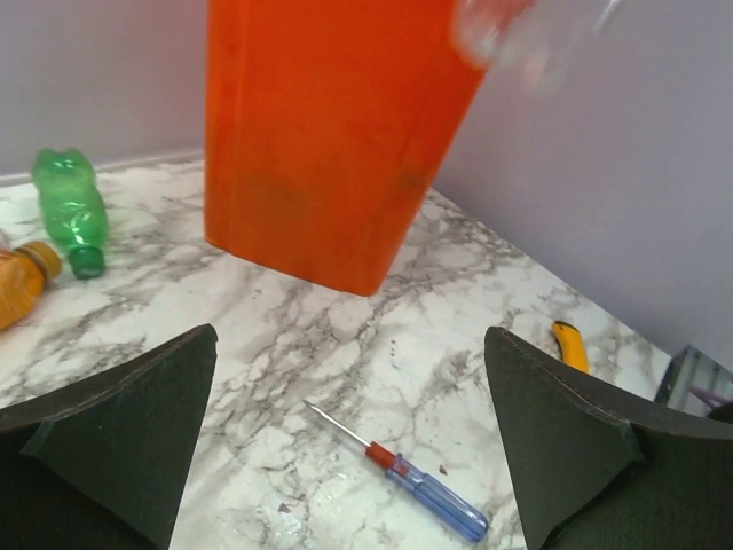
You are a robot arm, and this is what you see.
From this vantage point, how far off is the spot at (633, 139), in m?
0.654
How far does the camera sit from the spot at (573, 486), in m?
0.086
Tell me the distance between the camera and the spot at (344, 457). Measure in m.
0.402
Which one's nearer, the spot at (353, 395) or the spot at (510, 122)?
spot at (353, 395)
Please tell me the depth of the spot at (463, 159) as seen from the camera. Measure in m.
0.838
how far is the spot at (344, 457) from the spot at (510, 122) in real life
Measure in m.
0.617
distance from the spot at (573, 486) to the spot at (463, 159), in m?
0.808
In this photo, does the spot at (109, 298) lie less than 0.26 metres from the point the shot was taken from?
no
